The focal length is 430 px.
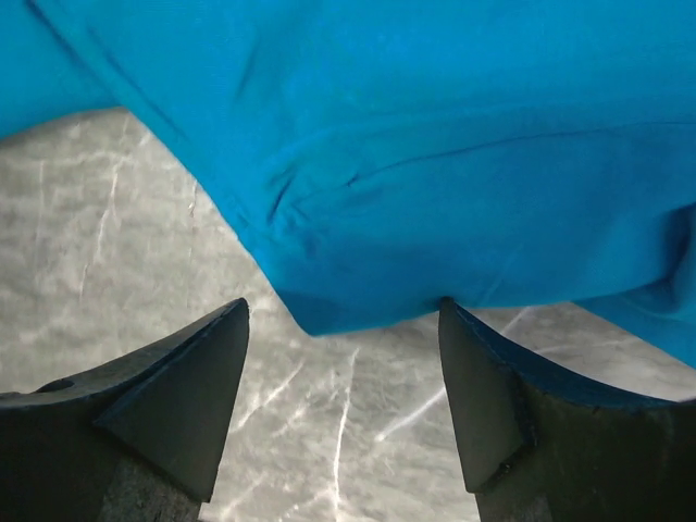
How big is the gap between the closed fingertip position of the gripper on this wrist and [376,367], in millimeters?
41

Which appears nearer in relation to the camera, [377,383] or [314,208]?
[314,208]

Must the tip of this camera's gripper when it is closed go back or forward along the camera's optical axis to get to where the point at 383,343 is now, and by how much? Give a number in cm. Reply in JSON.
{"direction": "forward", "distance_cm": 2.3}

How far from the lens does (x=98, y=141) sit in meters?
0.16

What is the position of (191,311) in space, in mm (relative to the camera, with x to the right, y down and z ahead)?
(-72, 23, 185)

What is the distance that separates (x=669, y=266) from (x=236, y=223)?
0.468 feet

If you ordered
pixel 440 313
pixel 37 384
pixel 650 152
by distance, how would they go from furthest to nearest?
pixel 37 384
pixel 440 313
pixel 650 152

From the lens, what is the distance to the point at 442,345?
0.462 feet

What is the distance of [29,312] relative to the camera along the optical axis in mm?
206

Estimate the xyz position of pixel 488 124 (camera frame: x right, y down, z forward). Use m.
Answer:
(0.038, -0.038, 0.122)

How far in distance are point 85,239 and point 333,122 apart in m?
0.13

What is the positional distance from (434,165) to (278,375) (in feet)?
0.38

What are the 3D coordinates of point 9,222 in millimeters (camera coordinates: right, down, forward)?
(-153, -16, 187)

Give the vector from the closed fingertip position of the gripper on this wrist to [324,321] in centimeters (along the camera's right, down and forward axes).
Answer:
(-0.7, 0.6, 1.8)

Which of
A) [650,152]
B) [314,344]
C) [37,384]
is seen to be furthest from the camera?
[37,384]

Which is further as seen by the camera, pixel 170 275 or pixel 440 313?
pixel 170 275

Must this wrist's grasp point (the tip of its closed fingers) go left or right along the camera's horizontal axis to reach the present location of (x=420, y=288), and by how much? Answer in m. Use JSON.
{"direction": "right", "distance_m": 0.028}

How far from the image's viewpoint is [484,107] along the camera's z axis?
0.12 meters

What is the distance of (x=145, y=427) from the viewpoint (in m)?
0.08

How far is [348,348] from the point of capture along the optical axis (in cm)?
17.6

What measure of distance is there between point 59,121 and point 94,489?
0.15 meters

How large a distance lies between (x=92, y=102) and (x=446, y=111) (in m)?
0.12

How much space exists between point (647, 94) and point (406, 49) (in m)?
0.06

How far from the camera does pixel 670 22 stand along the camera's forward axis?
0.10 metres

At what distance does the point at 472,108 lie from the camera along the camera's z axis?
12.0 centimetres

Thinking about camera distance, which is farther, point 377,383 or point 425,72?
point 377,383

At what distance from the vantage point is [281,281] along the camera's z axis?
0.534 ft
